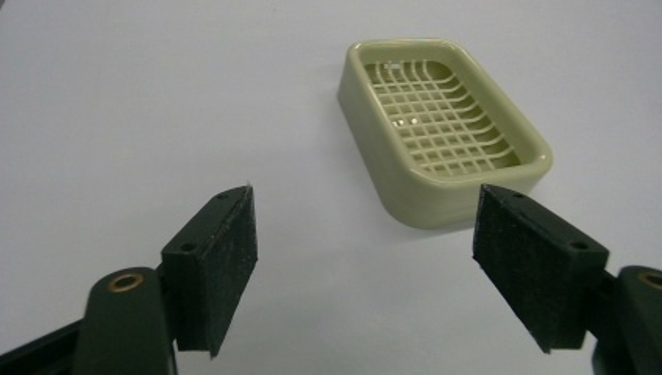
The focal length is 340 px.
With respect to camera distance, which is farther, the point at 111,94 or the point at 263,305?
the point at 111,94

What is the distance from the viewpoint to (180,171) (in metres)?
0.180

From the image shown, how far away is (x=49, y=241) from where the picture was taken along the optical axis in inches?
5.86

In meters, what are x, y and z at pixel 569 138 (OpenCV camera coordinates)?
(0.164, -0.034, 0.231)

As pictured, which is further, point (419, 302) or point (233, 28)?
point (233, 28)

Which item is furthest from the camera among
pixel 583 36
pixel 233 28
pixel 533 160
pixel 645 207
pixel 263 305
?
pixel 583 36

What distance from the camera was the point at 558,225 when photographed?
7.6 centimetres

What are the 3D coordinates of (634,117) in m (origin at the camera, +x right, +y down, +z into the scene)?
(0.229, -0.053, 0.254)

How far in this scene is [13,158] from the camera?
0.567ft

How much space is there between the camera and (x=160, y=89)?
216mm

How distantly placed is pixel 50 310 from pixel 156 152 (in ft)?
0.287

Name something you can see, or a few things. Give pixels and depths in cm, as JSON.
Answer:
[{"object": "soap dish", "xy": [441, 128], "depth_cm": 20.1}]

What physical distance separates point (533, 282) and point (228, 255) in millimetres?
71

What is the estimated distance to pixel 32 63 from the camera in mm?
218

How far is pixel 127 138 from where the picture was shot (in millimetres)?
189

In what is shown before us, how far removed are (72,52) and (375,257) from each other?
0.244 m

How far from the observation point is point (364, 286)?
0.152m

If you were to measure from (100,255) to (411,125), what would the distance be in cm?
16.8
